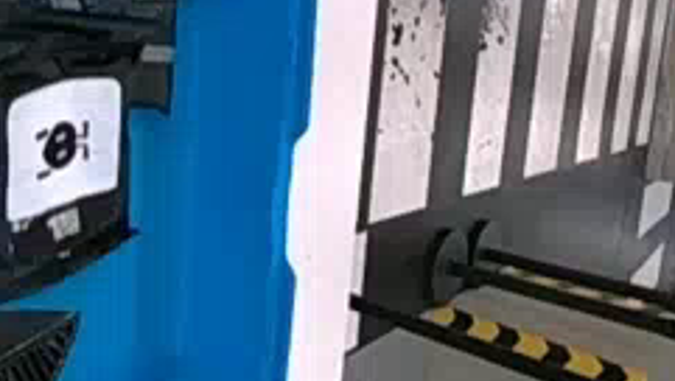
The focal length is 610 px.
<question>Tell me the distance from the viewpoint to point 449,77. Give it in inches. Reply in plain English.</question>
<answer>Point 449,77 has a depth from the camera of 92.4 in.</answer>
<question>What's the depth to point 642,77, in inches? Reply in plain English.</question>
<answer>The estimated depth of point 642,77 from the camera is 206.9 in.</answer>
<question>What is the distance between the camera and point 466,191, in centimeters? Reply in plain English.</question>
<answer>The estimated depth of point 466,191 from the camera is 268.5 cm.</answer>
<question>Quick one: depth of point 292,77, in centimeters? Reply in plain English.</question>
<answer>The distance between the lens and point 292,77 is 34.6 cm.</answer>
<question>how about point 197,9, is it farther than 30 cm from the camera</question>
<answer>yes</answer>
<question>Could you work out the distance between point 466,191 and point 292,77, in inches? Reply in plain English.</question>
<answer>Measured point to point, point 466,191 and point 292,77 are 94.9 in apart.</answer>
